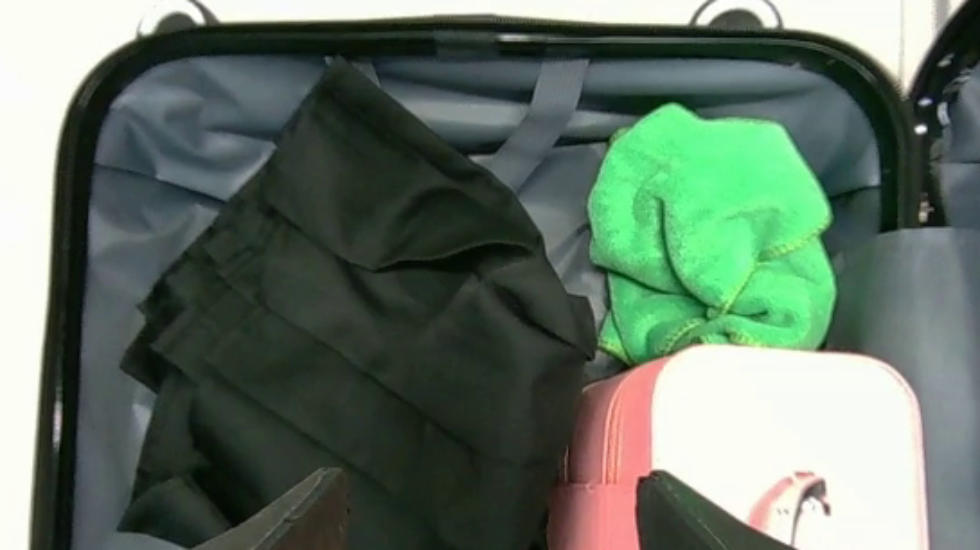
To be level with the luggage at (151, 141), the gripper must still advance 27.2 cm.
The sideways correction needed to align the end effector with the luggage at (151, 141) is 18.8 cm left.
